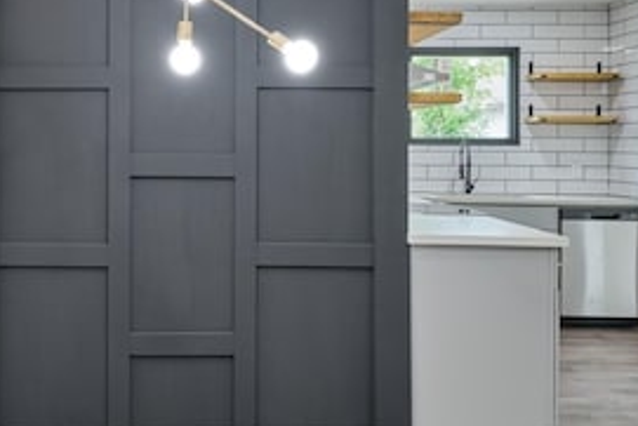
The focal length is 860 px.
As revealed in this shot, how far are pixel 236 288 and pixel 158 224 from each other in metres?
0.41

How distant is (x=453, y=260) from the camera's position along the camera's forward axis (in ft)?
12.1

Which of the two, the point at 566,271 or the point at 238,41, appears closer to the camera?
the point at 238,41

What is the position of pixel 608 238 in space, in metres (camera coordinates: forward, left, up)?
(6.46, -1.98, -0.16)

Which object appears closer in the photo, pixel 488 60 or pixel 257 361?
pixel 257 361

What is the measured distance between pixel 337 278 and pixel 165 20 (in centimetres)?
129

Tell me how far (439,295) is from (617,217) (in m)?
3.21

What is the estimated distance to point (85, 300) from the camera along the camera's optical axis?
11.5 ft

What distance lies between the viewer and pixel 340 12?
355 cm

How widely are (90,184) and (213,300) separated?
698 mm

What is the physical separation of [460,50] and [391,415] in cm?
391

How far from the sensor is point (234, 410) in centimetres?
360

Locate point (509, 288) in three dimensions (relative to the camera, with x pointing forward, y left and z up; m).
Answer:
(3.74, -0.76, -0.30)

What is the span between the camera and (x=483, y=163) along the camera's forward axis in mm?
6955

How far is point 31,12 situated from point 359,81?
4.55 ft

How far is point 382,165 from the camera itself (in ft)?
11.7

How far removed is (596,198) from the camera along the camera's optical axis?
6.63 meters

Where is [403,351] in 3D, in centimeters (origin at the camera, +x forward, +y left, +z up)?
(365, -33, -56)

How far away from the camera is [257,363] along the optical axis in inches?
142

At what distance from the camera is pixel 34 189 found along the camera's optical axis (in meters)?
3.42
